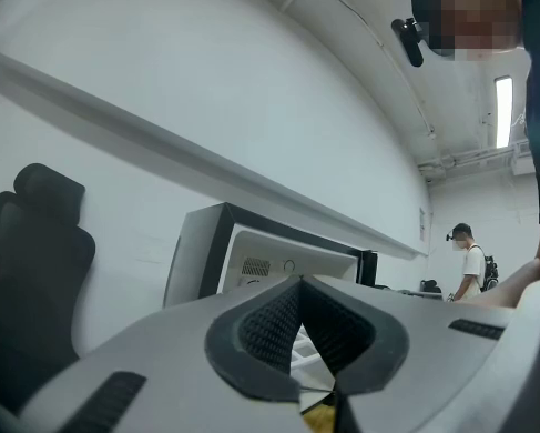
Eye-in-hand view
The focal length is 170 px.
Which is the more distant of the spot at (171, 78) and the spot at (281, 67)?
A. the spot at (281, 67) B. the spot at (171, 78)
Answer: A. the spot at (281, 67)
Quick one: the spot at (174, 134) or the spot at (293, 86), which is farther out from the camera?
A. the spot at (293, 86) B. the spot at (174, 134)
Answer: A. the spot at (293, 86)
i need the depth for the spot at (377, 63)
A. 0.349 m B. 0.621 m C. 1.106 m
Answer: C. 1.106 m
How far is it from the spot at (171, 78) over to the spot at (174, 134)?
A. 0.180 m B. 0.295 m C. 0.110 m D. 0.483 m
Answer: B. 0.295 m
Compute the depth of the spot at (444, 149) in camera coordinates.
A. 1.179 m B. 1.884 m
Answer: B. 1.884 m
I need to know if the spot at (418, 277) is closer than 3.9 m to the camera.
A. Yes B. No
Answer: A. Yes
If I drew a straight line from the spot at (377, 63) to the spot at (444, 149), how long would it be?
A. 4.475 m B. 2.238 m
Answer: B. 2.238 m
